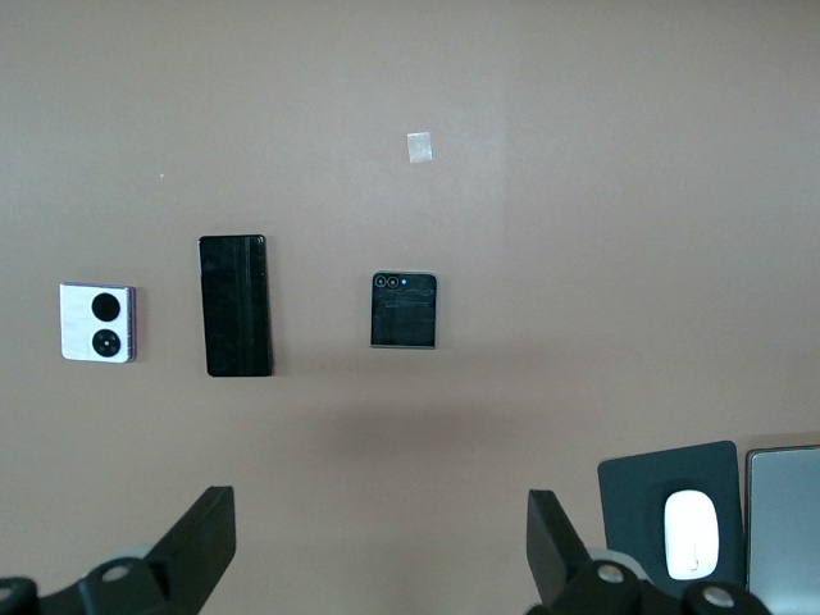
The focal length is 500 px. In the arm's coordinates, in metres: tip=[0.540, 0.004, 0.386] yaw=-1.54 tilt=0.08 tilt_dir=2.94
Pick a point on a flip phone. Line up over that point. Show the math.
Flip phone: pixel (404, 309)
Going straight down, the gripper lands at: (410, 312)
Gap right in the image ≈ -0.007 m
Gap up in the image ≈ 0.003 m
Image right, in the arm's axes = (cos(yaw), sin(yaw)) = (cos(-1.54), sin(-1.54)) = (0.031, -1.000)
Image up, in the arm's axes = (-sin(yaw), cos(yaw)) = (1.000, 0.031)
Move = gap right * image right + gap up * image up = -0.007 * (0.031, -1.000) + 0.003 * (1.000, 0.031) = (0.003, 0.007) m
Goal = tip + move = (0.540, 0.004) + (0.003, 0.007) = (0.543, 0.011) m
Distance to move = sqrt(0.003^2 + 0.007^2) = 0.008 m
Lined up already (within 0.02 m)? 0.008 < 0.02, so yes
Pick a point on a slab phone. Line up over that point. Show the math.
Slab phone: pixel (237, 306)
Going straight down, the gripper lands at: (410, 312)
Gap right in the image ≈ -0.191 m
Gap up in the image ≈ 0.011 m
Image right, in the arm's axes = (cos(yaw), sin(yaw)) = (cos(-1.54), sin(-1.54)) = (0.031, -1.000)
Image up, in the arm's axes = (-sin(yaw), cos(yaw)) = (1.000, 0.031)
Move = gap right * image right + gap up * image up = -0.191 * (0.031, -1.000) + 0.011 * (1.000, 0.031) = (0.005, 0.191) m
Goal = tip + move = (0.540, 0.004) + (0.005, 0.191) = (0.545, 0.195) m
Distance to move = sqrt(0.005^2 + 0.191^2) = 0.191 m
Lined up already (within 0.02 m)? 0.191 >= 0.02, so no
